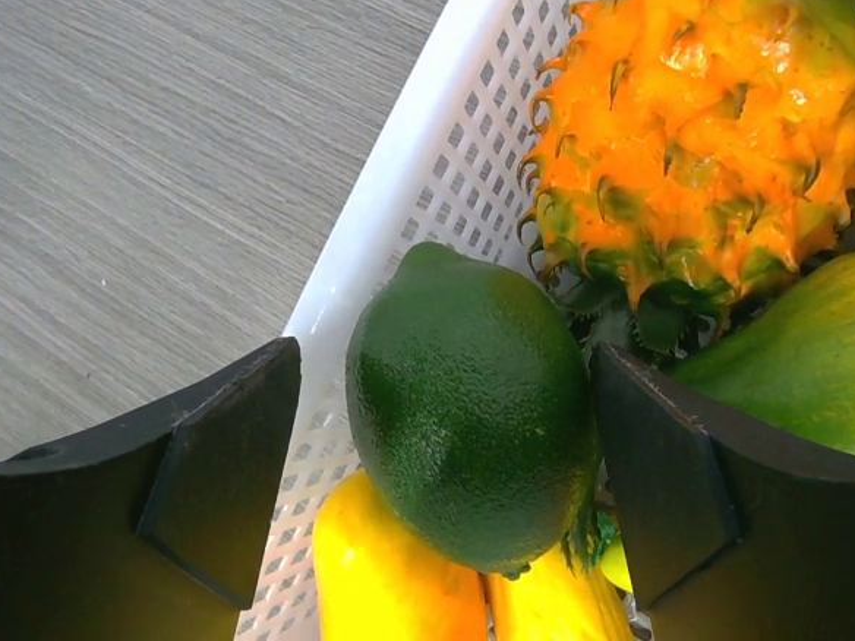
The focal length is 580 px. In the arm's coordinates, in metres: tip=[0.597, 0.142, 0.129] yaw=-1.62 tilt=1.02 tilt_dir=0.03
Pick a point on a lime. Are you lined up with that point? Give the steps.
Lime: at (466, 423)
Going straight down, the gripper lands at: (444, 358)
Error right in the picture ≈ 0.008 m
Error up in the picture ≈ -0.015 m
Picture right, in the arm's axes = (cos(yaw), sin(yaw)) = (cos(-1.62), sin(-1.62)) = (-0.049, -0.999)
Picture up, in the arm's axes = (-sin(yaw), cos(yaw)) = (0.999, -0.049)
Move = error right × picture right + error up × picture up = 0.008 × (-0.049, -0.999) + (-0.015) × (0.999, -0.049) = (-0.015, -0.007) m
Target = tip + move = (0.597, 0.142) + (-0.015, -0.007) = (0.582, 0.135) m
Distance to move = √((-0.015)² + (-0.007)²) = 0.017 m
Lined up (within 0.02 m)? 0.017 < 0.02, so yes
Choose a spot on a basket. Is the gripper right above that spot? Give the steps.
Basket: at (423, 188)
Going straight down, the gripper lands at: (444, 358)
Error right in the picture ≈ -0.006 m
Error up in the picture ≈ 0.048 m
Picture right, in the arm's axes = (cos(yaw), sin(yaw)) = (cos(-1.62), sin(-1.62)) = (-0.049, -0.999)
Picture up, in the arm's axes = (-sin(yaw), cos(yaw)) = (0.999, -0.049)
Move = error right × picture right + error up × picture up = -0.006 × (-0.049, -0.999) + 0.048 × (0.999, -0.049) = (0.048, 0.004) m
Target = tip + move = (0.597, 0.142) + (0.048, 0.004) = (0.645, 0.146) m
Distance to move = √(0.048² + 0.004²) = 0.048 m
Lined up (within 0.02 m)? 0.048 ≥ 0.02, so no
